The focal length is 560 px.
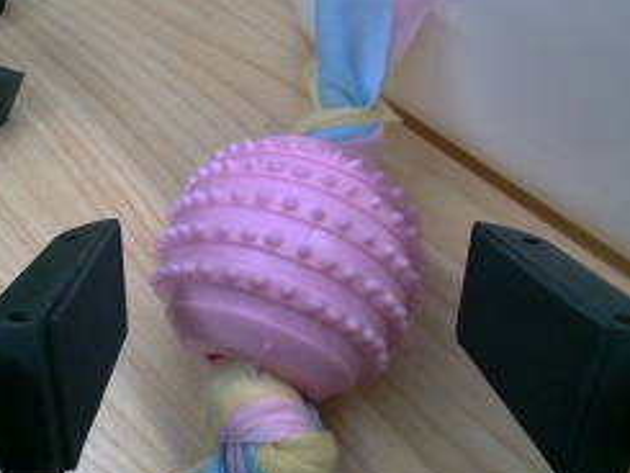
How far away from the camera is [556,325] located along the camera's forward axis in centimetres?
8.0

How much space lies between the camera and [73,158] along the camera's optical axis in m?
0.182

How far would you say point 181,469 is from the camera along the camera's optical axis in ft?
0.419

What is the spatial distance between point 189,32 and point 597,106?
0.496 ft

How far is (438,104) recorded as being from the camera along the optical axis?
0.519 feet

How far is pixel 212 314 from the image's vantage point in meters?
0.103

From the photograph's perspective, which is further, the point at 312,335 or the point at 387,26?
the point at 387,26

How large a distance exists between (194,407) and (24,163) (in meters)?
0.107

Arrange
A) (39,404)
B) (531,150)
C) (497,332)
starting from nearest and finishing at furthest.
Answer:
(39,404) → (497,332) → (531,150)

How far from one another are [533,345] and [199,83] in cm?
15.3

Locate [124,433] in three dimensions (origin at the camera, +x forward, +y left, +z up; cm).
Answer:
(13.2, 4.7, -4.8)

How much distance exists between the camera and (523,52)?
0.127 m

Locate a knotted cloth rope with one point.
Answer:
[289,273]

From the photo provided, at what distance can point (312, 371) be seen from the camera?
10.6cm

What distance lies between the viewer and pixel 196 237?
3.80 inches

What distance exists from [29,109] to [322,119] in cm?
12.7

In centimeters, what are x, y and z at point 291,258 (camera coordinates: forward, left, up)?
(10.2, 0.5, -0.4)

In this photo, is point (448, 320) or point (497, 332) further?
point (448, 320)
